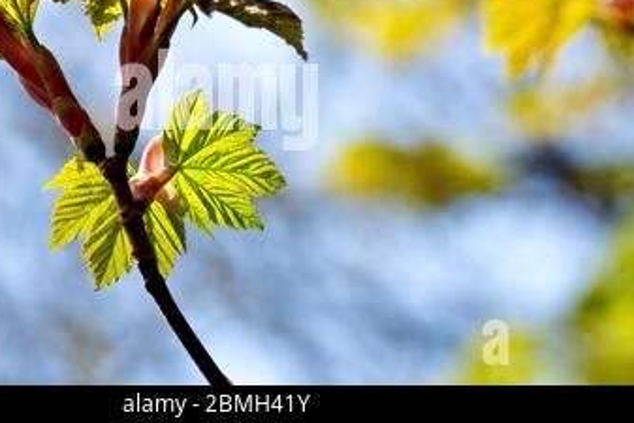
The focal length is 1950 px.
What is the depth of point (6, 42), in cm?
44.7
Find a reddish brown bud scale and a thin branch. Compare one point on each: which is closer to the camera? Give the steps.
Reddish brown bud scale: pixel (142, 8), depth ≈ 44.0 cm
Thin branch: pixel (153, 271), depth ≈ 40.0 cm
Compare the depths: 40.0 < 44.0
Closer: thin branch
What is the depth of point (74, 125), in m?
0.45
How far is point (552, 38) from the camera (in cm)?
60.4
